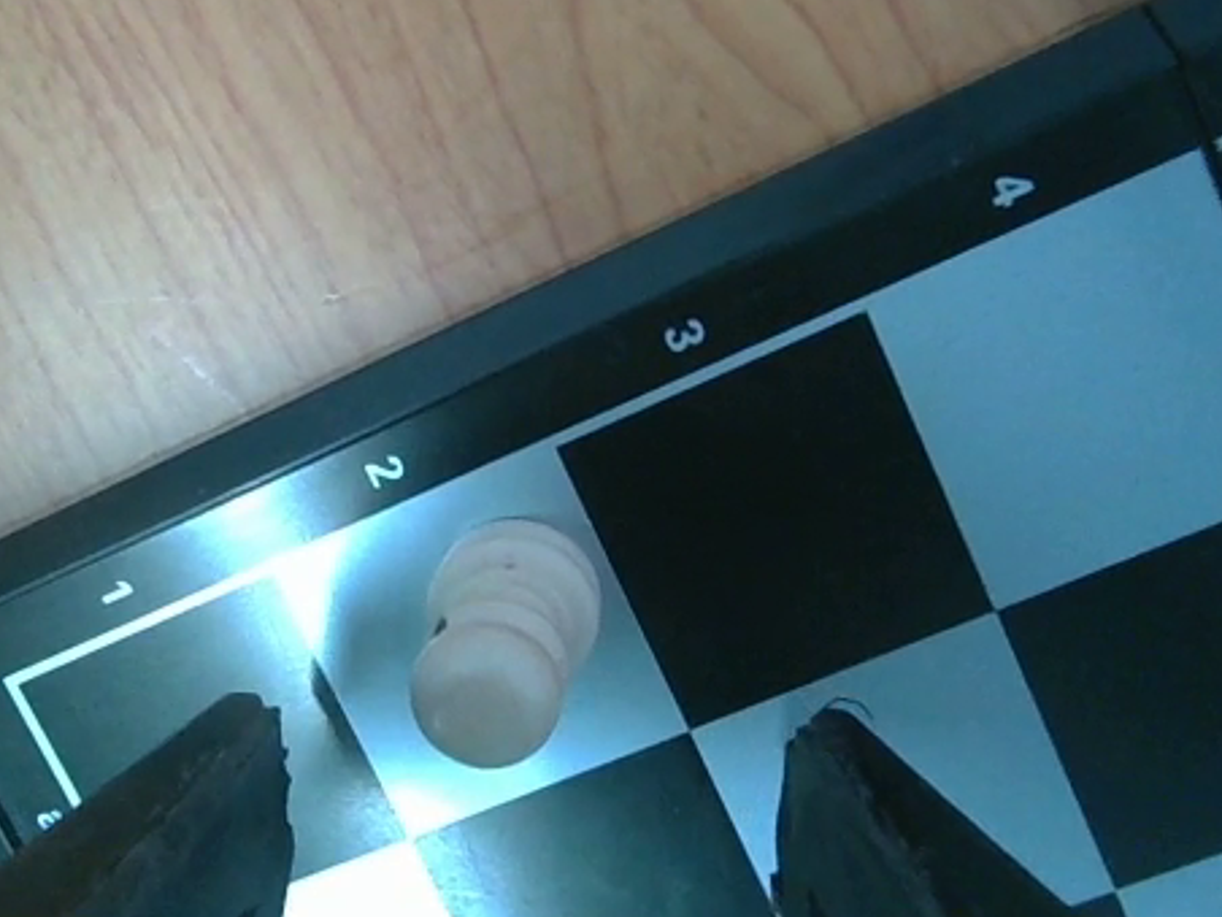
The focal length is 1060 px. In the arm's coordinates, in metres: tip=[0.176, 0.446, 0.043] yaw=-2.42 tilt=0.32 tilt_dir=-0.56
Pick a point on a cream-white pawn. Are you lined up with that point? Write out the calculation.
Cream-white pawn: at (515, 599)
Going straight down, the gripper lands at: (554, 710)
Error right in the picture ≈ -0.002 m
Error up in the picture ≈ 0.018 m
Picture right, in the arm's axes = (cos(yaw), sin(yaw)) = (cos(-2.42), sin(-2.42)) = (-0.751, -0.661)
Picture up, in the arm's axes = (-sin(yaw), cos(yaw)) = (0.661, -0.751)
Move = error right · picture right + error up · picture up = -0.002 · (-0.751, -0.661) + 0.018 · (0.661, -0.751) = (0.013, -0.012) m
Target = tip + move = (0.176, 0.446) + (0.013, -0.012) = (0.189, 0.434) m
Distance to move = √(0.013² + (-0.012)²) = 0.018 m
Lined up (within 0.02 m)? 0.018 < 0.02, so yes
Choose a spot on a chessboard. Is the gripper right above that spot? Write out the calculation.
Chessboard: at (1001, 455)
Going straight down, the gripper lands at: (554, 710)
Error right in the picture ≈ 0.041 m
Error up in the picture ≈ 0.027 m
Picture right, in the arm's axes = (cos(yaw), sin(yaw)) = (cos(-2.42), sin(-2.42)) = (-0.751, -0.661)
Picture up, in the arm's axes = (-sin(yaw), cos(yaw)) = (0.661, -0.751)
Move = error right · picture right + error up · picture up = 0.041 · (-0.751, -0.661) + 0.027 · (0.661, -0.751) = (-0.013, -0.047) m
Target = tip + move = (0.176, 0.446) + (-0.013, -0.047) = (0.163, 0.399) m
Distance to move = √((-0.013)² + (-0.047)²) = 0.049 m
Lined up (within 0.02 m)? 0.049 ≥ 0.02, so no
